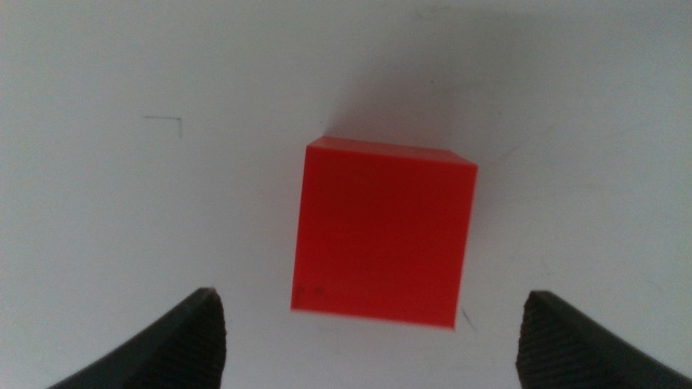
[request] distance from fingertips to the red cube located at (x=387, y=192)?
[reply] 3.9 centimeters.
